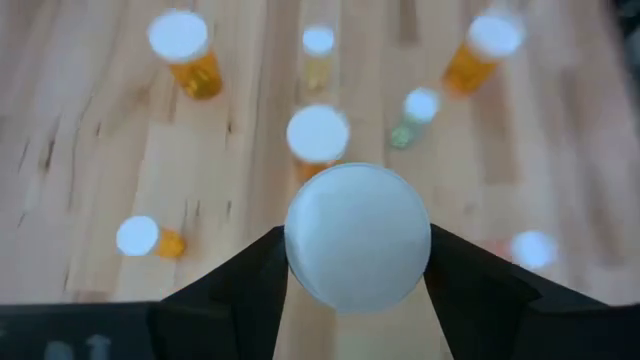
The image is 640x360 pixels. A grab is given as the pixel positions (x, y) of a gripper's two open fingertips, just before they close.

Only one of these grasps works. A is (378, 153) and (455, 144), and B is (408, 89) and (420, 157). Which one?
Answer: B

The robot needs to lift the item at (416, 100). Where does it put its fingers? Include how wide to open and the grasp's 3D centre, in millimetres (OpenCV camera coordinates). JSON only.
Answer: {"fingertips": [[387, 108], [432, 138]], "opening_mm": 48, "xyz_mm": [77, -54, 288]}

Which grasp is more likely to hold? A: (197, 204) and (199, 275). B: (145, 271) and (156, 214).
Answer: B

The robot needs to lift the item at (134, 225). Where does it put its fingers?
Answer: [[142, 273], [169, 212]]

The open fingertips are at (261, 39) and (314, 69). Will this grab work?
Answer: No

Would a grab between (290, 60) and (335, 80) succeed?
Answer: Yes

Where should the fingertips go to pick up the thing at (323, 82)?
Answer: [[291, 60], [341, 66]]

